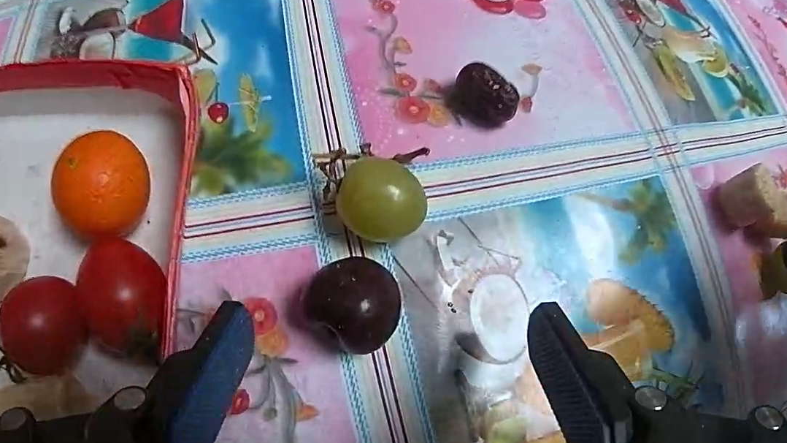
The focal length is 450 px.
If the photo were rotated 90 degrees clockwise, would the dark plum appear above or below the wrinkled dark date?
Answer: above
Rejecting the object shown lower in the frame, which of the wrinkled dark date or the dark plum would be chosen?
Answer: the wrinkled dark date
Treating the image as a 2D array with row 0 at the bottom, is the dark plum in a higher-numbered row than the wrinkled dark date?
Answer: no
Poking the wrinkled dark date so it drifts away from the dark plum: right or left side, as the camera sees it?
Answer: left
